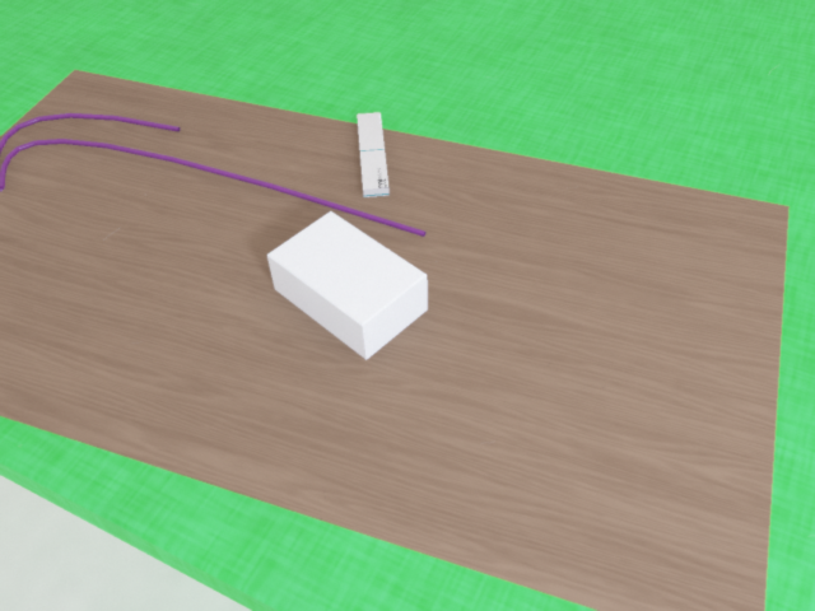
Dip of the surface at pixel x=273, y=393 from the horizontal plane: 0 deg
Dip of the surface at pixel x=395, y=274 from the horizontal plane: 0 deg
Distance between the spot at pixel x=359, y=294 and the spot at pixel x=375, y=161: 6.3 in
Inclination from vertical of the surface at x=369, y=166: 90 deg
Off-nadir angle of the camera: 41 deg
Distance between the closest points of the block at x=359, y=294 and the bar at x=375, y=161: 2.1 in
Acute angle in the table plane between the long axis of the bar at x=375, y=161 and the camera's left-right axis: 85 deg
